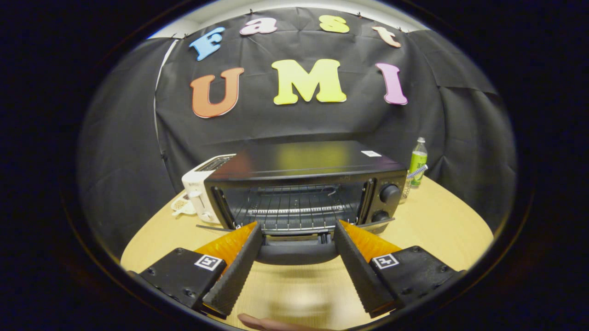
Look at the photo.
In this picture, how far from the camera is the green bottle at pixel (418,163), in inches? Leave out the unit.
15.6
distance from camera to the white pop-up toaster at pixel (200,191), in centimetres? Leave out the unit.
29.5
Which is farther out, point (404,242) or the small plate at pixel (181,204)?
small plate at pixel (181,204)
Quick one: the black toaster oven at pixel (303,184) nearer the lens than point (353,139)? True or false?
True
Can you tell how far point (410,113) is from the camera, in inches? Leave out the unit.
23.9
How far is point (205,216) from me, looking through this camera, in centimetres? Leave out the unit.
32.6
